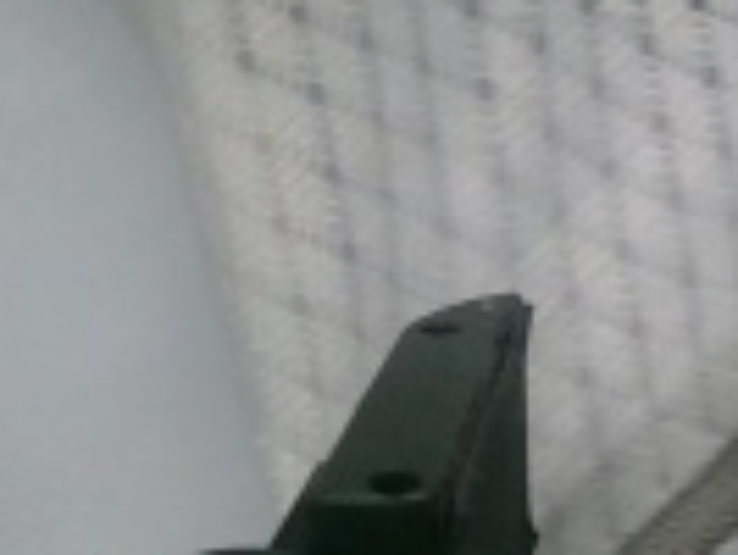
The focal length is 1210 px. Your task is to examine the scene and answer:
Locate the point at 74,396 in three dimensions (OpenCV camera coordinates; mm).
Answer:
(-35, 15, 160)

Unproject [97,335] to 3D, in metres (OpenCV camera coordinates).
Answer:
(-0.033, 0.008, 0.164)

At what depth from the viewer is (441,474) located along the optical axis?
76mm

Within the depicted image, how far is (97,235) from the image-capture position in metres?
0.17

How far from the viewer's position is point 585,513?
0.12m

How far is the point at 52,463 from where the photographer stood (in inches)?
6.12

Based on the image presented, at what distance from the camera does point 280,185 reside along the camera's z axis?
14.8cm

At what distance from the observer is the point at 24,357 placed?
0.17 m

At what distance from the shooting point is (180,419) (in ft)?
0.51

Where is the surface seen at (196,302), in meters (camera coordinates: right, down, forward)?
(-0.021, 0.003, 0.162)

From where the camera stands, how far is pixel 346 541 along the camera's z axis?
74 mm

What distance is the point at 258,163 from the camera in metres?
0.15
